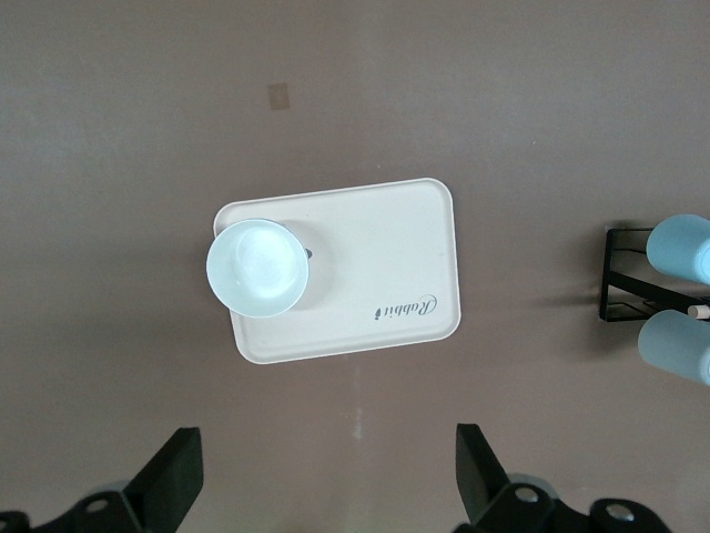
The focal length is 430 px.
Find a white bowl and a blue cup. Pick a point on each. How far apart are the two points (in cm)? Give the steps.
White bowl: pixel (257, 268), depth ≈ 54.9 cm
Blue cup: pixel (682, 248), depth ≈ 46.7 cm
Gap across the image ≈ 48.4 cm
Depth gap = 54.9 − 46.7 = 8.2 cm
Distance = √(gap across the image² + depth gap²) = √(48.4² + 8.2²) = 49.1 cm
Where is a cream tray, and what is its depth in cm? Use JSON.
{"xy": [377, 255], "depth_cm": 57.3}
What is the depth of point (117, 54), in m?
0.503
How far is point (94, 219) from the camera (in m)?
0.543
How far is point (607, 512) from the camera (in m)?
0.096
